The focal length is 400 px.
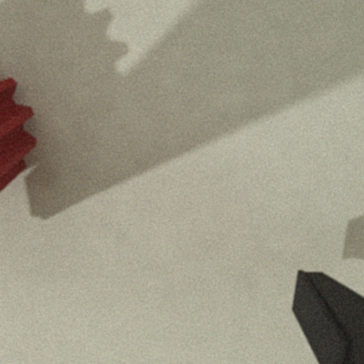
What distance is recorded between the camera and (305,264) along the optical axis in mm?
112

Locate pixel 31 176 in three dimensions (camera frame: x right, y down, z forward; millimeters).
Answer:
(-40, -2, 104)

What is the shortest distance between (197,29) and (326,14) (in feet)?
0.087

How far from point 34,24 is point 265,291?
9.2 cm

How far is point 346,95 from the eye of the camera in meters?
0.094

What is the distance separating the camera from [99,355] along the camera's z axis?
129mm

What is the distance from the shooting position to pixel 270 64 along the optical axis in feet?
0.302

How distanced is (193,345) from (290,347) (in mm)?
29

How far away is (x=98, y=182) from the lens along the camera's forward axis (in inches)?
4.12

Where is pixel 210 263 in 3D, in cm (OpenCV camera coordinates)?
(0.8, 2.2, 11.3)

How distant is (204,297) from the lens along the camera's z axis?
0.387 feet

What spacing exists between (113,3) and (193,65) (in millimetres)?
22

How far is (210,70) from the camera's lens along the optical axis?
0.093 meters

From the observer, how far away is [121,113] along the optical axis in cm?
9.7

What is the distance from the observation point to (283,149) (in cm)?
10.0

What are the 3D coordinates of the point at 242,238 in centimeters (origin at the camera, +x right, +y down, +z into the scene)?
(1.6, 1.5, 11.0)

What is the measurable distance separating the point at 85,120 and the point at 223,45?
1.45 inches
